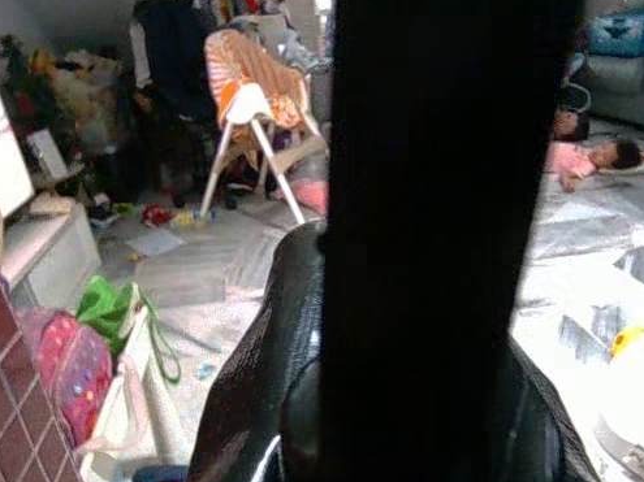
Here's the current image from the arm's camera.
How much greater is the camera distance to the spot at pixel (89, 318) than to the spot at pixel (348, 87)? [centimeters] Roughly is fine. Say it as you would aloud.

Eighty-nine centimetres

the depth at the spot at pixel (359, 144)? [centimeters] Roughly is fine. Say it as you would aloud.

Six centimetres

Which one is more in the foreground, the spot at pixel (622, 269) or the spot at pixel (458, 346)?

The spot at pixel (458, 346)

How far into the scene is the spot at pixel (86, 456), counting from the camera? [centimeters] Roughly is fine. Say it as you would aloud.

Seventy-two centimetres

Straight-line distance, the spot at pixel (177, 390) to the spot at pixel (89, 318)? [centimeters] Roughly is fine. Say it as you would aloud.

Forty-seven centimetres

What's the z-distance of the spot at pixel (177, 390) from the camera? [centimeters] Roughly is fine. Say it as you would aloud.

One hundred thirty-five centimetres

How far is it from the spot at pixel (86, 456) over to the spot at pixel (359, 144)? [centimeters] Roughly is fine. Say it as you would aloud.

Eighty centimetres

